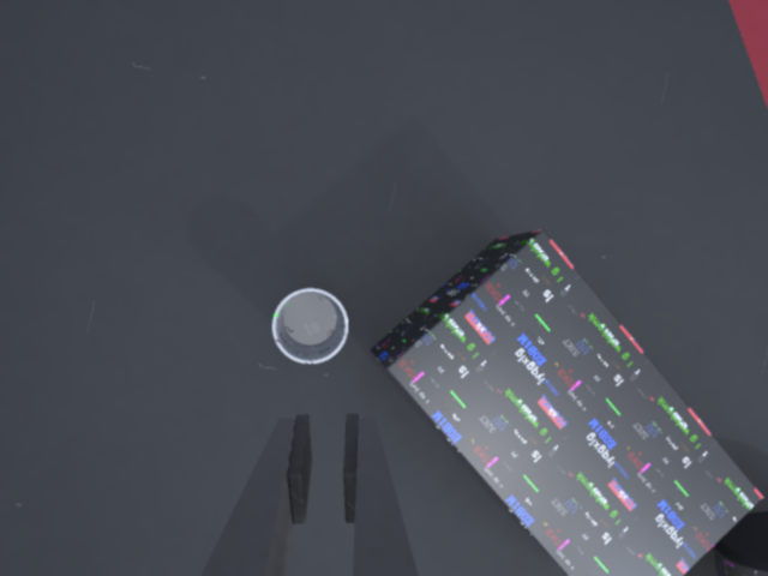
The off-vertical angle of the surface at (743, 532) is 0°.
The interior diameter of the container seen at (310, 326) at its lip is 4cm.
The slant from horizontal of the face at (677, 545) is 0°.
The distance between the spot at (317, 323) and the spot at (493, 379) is 12cm.
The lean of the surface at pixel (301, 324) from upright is 90°.
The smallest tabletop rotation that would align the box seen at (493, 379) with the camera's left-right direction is 49°.
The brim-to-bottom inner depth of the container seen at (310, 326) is 6cm.
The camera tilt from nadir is 7°.
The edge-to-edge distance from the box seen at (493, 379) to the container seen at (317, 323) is 2cm.
